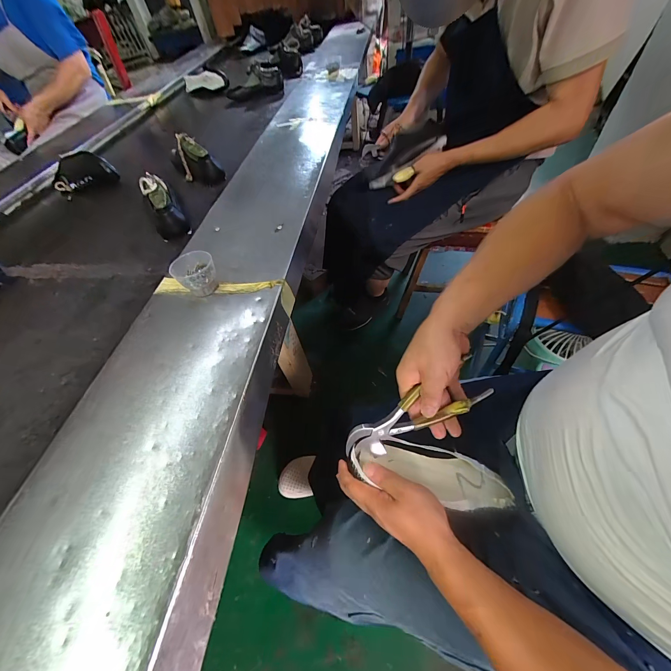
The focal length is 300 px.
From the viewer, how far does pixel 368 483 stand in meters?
0.366

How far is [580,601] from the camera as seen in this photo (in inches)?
11.63

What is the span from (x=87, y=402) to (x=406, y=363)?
400 mm

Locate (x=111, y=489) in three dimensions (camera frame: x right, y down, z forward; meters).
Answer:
(-0.240, 0.164, 0.317)

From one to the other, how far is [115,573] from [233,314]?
1.007 feet

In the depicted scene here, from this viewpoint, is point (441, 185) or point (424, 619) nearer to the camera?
point (424, 619)

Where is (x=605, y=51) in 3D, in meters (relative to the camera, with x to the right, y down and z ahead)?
(0.535, -0.563, 0.587)

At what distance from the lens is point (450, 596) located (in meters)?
0.291

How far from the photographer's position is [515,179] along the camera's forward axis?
78.2 cm

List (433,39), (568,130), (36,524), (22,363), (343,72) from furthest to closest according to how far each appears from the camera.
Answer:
(433,39)
(343,72)
(568,130)
(22,363)
(36,524)

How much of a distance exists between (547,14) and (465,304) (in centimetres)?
66.9

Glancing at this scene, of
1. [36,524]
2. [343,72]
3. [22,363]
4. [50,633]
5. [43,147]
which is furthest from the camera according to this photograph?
[43,147]

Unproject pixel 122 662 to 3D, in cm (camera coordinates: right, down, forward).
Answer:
(-16.8, 25.8, 23.4)

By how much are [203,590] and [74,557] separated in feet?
0.424

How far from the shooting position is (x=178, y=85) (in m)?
1.441

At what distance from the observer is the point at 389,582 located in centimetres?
35.7

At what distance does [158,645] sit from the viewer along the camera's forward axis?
0.236 metres

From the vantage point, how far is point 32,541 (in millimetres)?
294

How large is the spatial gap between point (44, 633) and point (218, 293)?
1.298 feet

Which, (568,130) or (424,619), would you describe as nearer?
(424,619)

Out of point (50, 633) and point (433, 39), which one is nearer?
point (50, 633)

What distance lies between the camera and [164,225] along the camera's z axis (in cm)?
63.3

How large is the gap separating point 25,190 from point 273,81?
94.8 centimetres
